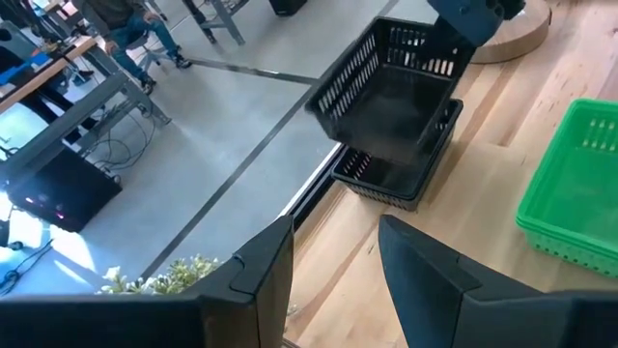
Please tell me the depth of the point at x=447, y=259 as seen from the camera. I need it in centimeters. About 7.3 cm from the camera.
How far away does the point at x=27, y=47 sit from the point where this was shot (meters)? Looks like 2.331 m.
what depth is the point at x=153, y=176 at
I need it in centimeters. 248.0 cm.
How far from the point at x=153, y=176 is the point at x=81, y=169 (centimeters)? roughly 50.0 cm
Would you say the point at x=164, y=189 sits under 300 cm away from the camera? Yes.
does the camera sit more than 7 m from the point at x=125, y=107 No.
